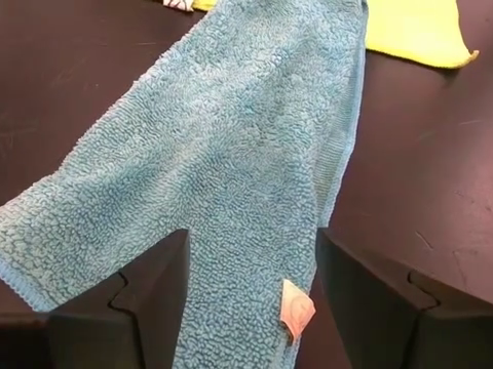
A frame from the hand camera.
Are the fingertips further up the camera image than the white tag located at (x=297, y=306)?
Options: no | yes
yes
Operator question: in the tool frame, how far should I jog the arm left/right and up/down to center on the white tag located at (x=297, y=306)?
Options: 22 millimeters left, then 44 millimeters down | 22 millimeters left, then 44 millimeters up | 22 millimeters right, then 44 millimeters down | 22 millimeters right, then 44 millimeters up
22 millimeters right, then 44 millimeters down
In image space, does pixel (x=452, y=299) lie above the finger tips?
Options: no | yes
no
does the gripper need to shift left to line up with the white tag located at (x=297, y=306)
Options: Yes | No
No
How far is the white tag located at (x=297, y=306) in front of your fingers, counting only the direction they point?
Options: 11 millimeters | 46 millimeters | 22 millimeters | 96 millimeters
22 millimeters
